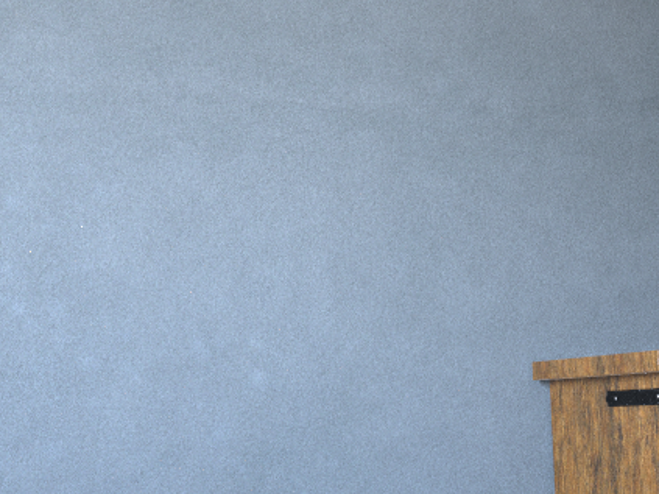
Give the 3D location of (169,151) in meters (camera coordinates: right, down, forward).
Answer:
(-0.32, -0.19, 2.73)

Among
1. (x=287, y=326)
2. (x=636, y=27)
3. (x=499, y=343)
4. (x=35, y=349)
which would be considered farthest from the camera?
(x=636, y=27)

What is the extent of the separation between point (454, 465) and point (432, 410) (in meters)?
0.12

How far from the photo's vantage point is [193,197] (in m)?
2.74

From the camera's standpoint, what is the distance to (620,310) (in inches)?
122

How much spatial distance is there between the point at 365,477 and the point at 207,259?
543mm

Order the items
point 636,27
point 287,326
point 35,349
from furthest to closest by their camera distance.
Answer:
point 636,27
point 287,326
point 35,349

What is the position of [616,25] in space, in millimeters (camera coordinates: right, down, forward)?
(672, -518, 3196)

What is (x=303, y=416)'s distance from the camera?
9.10ft

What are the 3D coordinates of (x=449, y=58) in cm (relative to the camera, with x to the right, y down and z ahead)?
(26, -41, 301)

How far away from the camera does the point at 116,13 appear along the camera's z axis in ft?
8.93

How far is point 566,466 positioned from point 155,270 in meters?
0.96

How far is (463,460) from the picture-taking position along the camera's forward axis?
2898 mm

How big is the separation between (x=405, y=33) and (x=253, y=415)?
88cm

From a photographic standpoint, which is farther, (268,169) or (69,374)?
(268,169)

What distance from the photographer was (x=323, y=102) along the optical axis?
2.88 m

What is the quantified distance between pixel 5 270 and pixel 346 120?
2.52ft

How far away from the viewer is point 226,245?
275cm

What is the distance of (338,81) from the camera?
290cm

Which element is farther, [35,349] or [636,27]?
[636,27]

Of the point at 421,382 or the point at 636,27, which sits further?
the point at 636,27

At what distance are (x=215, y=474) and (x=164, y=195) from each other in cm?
55

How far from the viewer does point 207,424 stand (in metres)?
2.70
